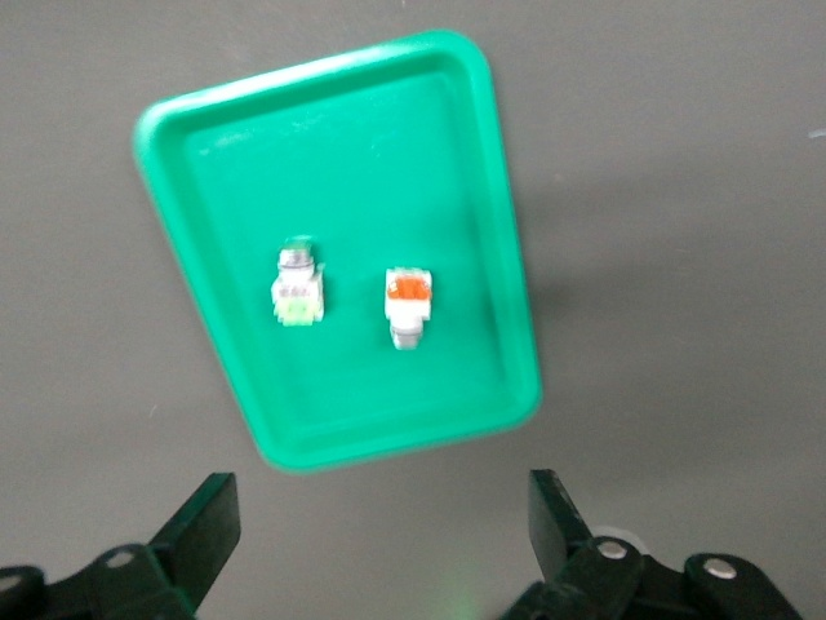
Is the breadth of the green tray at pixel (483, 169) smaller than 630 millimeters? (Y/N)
Y
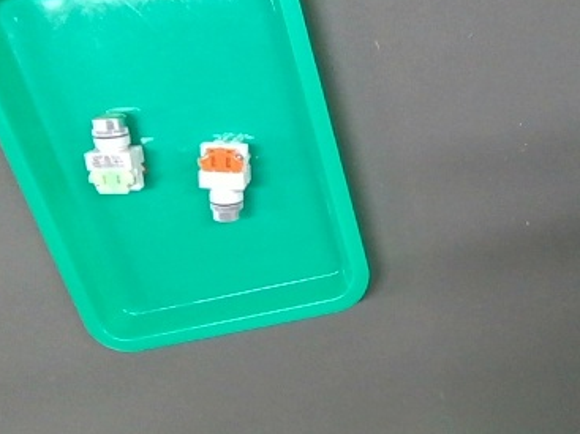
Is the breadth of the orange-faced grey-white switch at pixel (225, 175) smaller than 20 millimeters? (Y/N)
N
